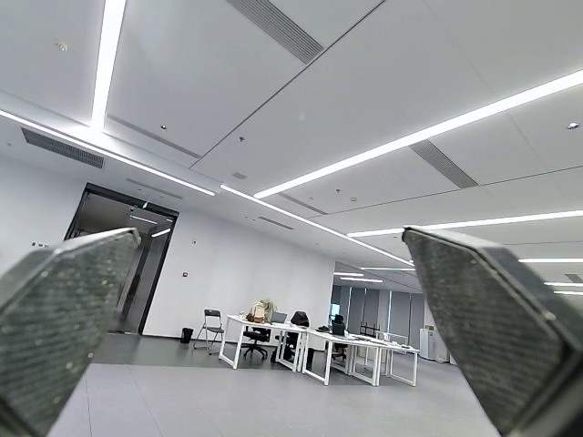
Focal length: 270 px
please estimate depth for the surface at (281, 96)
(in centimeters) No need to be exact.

about 221 cm

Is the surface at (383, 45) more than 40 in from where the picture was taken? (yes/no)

yes

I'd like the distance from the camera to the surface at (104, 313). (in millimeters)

about 74 mm

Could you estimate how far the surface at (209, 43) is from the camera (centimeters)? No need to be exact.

about 186 cm

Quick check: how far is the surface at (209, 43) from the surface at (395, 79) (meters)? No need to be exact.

about 1.29 m

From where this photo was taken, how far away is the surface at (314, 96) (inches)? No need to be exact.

about 84 in

